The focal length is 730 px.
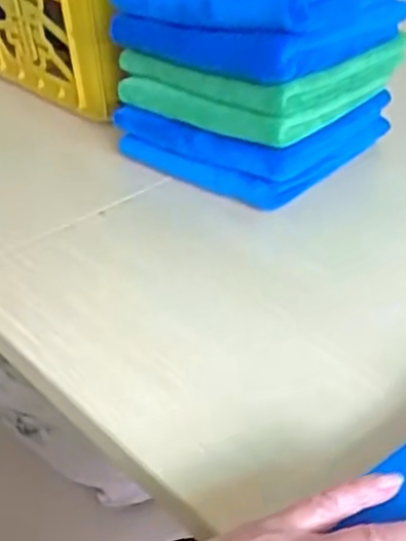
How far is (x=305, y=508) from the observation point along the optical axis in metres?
0.299

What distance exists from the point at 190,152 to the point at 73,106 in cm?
21.5

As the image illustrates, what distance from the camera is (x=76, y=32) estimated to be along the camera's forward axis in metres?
0.732

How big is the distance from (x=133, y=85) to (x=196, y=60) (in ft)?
0.226

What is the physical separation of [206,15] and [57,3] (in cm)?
22.0

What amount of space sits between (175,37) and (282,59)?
11.1cm

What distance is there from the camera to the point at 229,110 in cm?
58.2

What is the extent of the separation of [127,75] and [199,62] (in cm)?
7.5

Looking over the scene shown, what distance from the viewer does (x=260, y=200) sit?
0.607 metres

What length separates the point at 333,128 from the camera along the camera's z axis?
61.7 cm

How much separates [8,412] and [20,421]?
0.032 metres

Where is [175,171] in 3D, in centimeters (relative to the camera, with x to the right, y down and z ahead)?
(-2.4, -8.4, 64.6)

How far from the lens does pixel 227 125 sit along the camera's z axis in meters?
0.586

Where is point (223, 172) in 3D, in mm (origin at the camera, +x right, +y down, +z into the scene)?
(17, -79, 613)

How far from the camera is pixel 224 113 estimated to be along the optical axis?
0.586m

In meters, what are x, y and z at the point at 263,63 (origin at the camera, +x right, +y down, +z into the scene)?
(0.044, -0.147, 0.545)

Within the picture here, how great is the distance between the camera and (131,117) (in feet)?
2.143

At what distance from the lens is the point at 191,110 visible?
23.74 inches
